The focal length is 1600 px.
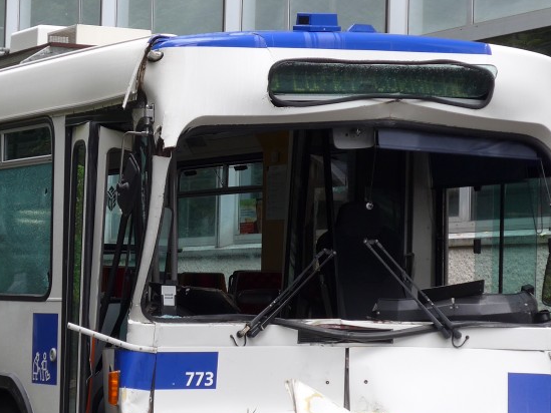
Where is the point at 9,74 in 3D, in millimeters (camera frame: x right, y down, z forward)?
(-1599, -796, 9574)

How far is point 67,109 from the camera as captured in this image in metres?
8.78

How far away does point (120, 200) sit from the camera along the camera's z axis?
7899 millimetres

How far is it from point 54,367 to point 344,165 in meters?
1.99

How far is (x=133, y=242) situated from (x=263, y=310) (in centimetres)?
77

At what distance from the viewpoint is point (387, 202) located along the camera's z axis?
9.17 metres

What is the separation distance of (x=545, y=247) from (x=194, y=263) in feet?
6.41

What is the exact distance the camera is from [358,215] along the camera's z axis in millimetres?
8963

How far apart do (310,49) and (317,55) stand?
0.16 ft

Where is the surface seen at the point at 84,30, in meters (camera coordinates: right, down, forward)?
(-1.16, -1.08, 9.75)

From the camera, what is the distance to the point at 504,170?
8.98 meters

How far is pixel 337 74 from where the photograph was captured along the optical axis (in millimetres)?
8293

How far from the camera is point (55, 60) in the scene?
9041 mm

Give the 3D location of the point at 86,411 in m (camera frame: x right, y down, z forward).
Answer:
(-0.99, 1.08, 8.34)

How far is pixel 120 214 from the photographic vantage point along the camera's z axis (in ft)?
27.1

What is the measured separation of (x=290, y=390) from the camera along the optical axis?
8194 millimetres

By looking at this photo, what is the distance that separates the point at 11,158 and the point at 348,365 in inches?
97.7

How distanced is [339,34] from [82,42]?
6.41 feet
